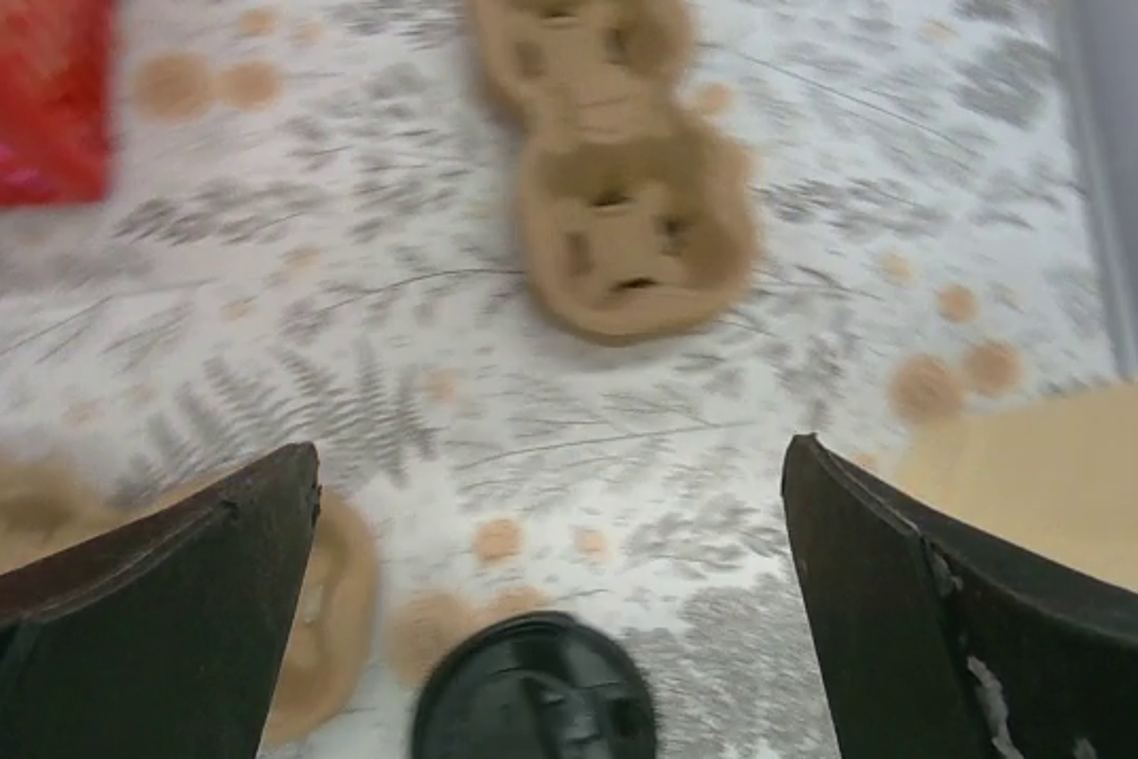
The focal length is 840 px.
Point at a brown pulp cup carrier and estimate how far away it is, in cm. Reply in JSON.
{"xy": [630, 204], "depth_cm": 41.8}
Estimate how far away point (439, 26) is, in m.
0.458
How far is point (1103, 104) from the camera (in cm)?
48.7
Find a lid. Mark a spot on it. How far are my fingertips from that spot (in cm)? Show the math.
Where the fingertips would meet: pixel (550, 464), depth ≈ 14.9 cm
Lid: pixel (537, 717), depth ≈ 28.8 cm
Forward = object depth − fingertip depth = 28.8 − 14.9 = 13.9 cm
Right of the fingertips ≈ -0.6 cm
Down from the fingertips ≈ 10.6 cm
Straight-line distance = √(forward² + right² + down²) = √(13.9² + (-0.6)² + 10.6²) = 17.5 cm
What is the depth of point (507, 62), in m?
0.387
